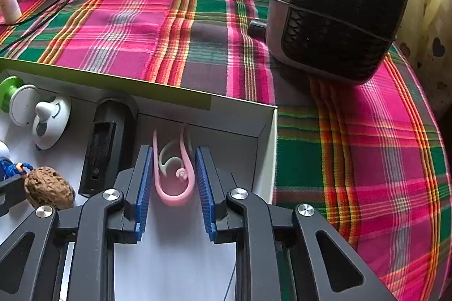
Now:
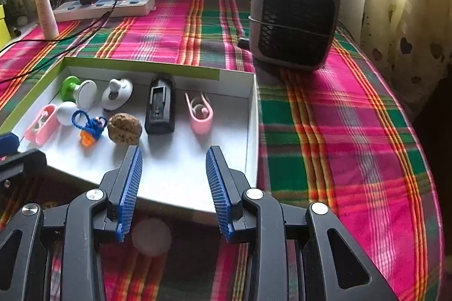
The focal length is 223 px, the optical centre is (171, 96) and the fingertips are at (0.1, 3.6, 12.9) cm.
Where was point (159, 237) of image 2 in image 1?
out of view
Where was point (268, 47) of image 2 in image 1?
[296, 45]
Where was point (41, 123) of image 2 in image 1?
out of view
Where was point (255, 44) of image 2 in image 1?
[276, 37]
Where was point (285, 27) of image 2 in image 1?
[324, 16]
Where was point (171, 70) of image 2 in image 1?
[133, 88]
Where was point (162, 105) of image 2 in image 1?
[104, 160]
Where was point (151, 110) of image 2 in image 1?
[89, 165]
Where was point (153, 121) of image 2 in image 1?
[89, 186]
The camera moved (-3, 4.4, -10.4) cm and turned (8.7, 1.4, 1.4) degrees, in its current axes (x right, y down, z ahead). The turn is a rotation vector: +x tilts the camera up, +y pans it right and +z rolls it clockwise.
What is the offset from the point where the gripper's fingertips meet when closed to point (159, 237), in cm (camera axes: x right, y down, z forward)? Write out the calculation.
Same point in image 1: out of view, so can't triangulate
Estimated depth ≈ 12.8 cm
Right of the camera ≈ -0.8 cm
Down from the camera ≈ 9.5 cm
Offset = (right, down, depth) - fingertips = (-0.8, 9.5, 12.8) - (0.1, 3.6, 12.9) = (-0.9, 5.9, -0.1) cm
Between the fingers? no
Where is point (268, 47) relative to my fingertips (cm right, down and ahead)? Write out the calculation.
Same point in image 1: (296, 45)
Lens distortion: large, but it mostly cancels out here
Without the rotation = (296, 45) rotated by (-8.7, -1.4, -1.4) degrees = (285, 77)
Shift in y = 77 - 47 = 30 px
Pixels from centre = 77 - 96 = -19 px
Depth = (focal length × move down - pixels from centre × move ahead) / shift = (223 × 4.4 - (-19) × (-10.4)) / 30 = (981.2 - 197.6) / 30 = 783.6 / 30 = 26.1 cm
Right of the camera ≈ 12.5 cm
Down from the camera ≈ -6.3 cm
Offset = (right, down, depth) - fingertips = (12.5, -6.3, 26.1) - (0.1, 3.6, 12.9) = (12.4, -9.9, 13.2) cm
Between the fingers? no
